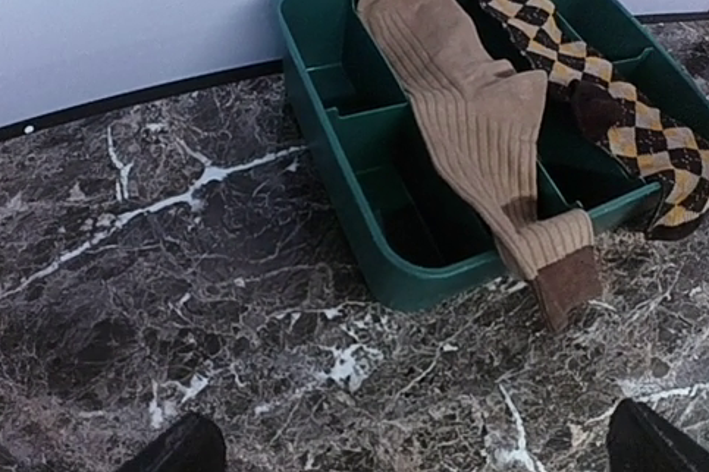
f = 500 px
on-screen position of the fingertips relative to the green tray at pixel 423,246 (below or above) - Below
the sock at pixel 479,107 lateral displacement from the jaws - Right 0.042m
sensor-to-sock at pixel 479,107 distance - 0.310m
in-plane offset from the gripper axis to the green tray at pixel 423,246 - Right 0.008m, down 0.093m
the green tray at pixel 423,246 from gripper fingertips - 0.241m
